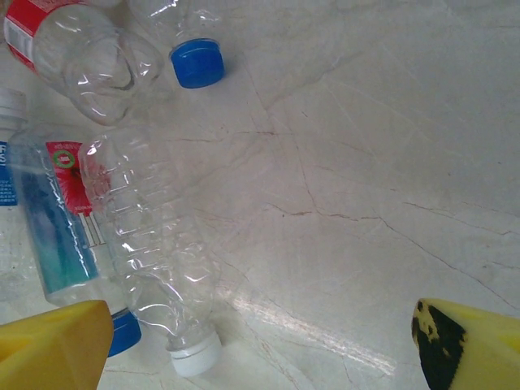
From the viewpoint of someone standing in front of the camera but facing away from the lens, on which side, right or left, does the blue-capped bottle @ (71, 251) sit relative to the blue cap @ (197, 61)?
1) left
2) right
Answer: 1
If the image were displayed upside down on a monitor, which of the white cap @ (192, 361) or the blue-capped bottle @ (71, 251) would a viewer see further down the screen?
1) the blue-capped bottle
2) the white cap
Answer: 1
Which direction, left or right from the camera's perspective, does the blue-capped bottle @ (71, 251) travel if someone pushes it directly away from the white cap @ (192, 361)?
1) right
2) left
Answer: 2
A graduated filter darkens the photo progressively toward its bottom edge. Which of the blue-capped bottle @ (71, 251) or the white cap @ (192, 361) gets darkened more?
1) the white cap
2) the blue-capped bottle
Answer: 1
